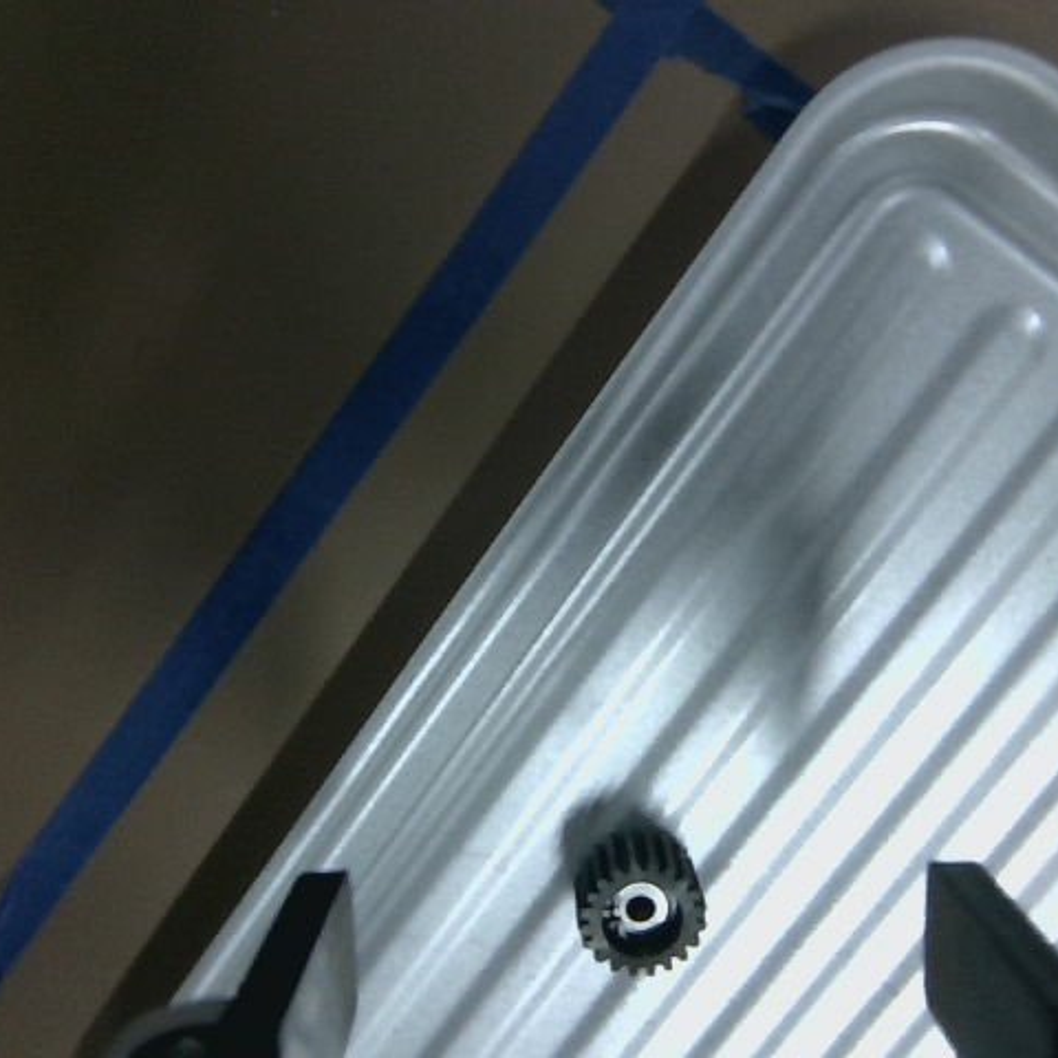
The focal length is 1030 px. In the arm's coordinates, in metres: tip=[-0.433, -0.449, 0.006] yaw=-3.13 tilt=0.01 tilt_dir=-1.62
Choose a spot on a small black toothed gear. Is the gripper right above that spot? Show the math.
Small black toothed gear: pixel (638, 891)
Spot straight below the gripper: (631, 885)
Gap right in the image ≈ 0.001 m
Gap up in the image ≈ -0.002 m
Image right, in the arm's axes = (cos(yaw), sin(yaw)) = (cos(-3.13), sin(-3.13)) = (-1.000, -0.012)
Image up, in the arm's axes = (-sin(yaw), cos(yaw)) = (0.012, -1.000)
Move = gap right × image right + gap up × image up = 0.001 × (-1.000, -0.012) + (-0.002) × (0.012, -1.000) = (-0.001, 0.002) m
Goal = tip + move = (-0.433, -0.449) + (-0.001, 0.002) = (-0.434, -0.447) m
Distance to move = √((-0.001)² + 0.002²) = 0.002 m
Lined up (within 0.02 m)? 0.002 < 0.02, so yes
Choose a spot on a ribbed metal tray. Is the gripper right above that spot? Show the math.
Ribbed metal tray: pixel (873, 589)
Spot straight below the gripper: (631, 885)
Gap right in the image ≈ 0.041 m
Gap up in the image ≈ 0.046 m
Image right, in the arm's axes = (cos(yaw), sin(yaw)) = (cos(-3.13), sin(-3.13)) = (-1.000, -0.012)
Image up, in the arm's axes = (-sin(yaw), cos(yaw)) = (0.012, -1.000)
Move = gap right × image right + gap up × image up = 0.041 × (-1.000, -0.012) + 0.046 × (0.012, -1.000) = (-0.040, -0.046) m
Goal = tip + move = (-0.433, -0.449) + (-0.040, -0.046) = (-0.473, -0.495) m
Distance to move = √((-0.040)² + (-0.046)²) = 0.061 m
Lined up (within 0.02 m)? 0.061 ≥ 0.02, so no
